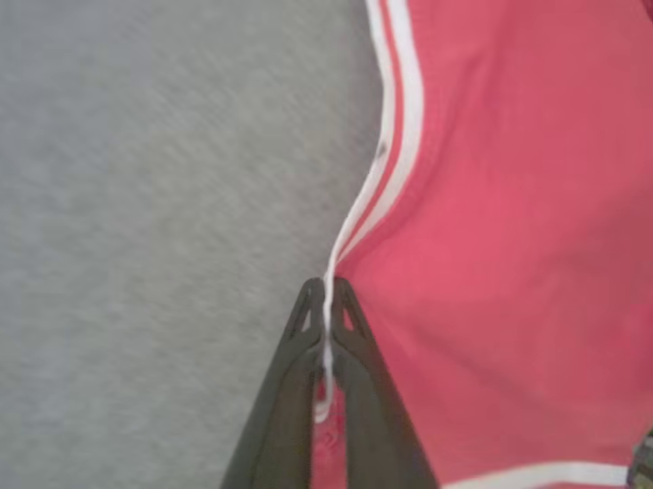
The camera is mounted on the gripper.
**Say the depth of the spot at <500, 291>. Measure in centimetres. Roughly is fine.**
about 12 centimetres

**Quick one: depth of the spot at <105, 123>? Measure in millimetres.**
about 110 millimetres

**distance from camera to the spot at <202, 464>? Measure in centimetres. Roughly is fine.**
about 11 centimetres

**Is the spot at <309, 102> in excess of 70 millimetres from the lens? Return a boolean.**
true

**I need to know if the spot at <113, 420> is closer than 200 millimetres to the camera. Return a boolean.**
true

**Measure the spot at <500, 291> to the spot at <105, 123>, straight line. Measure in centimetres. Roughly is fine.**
about 15 centimetres

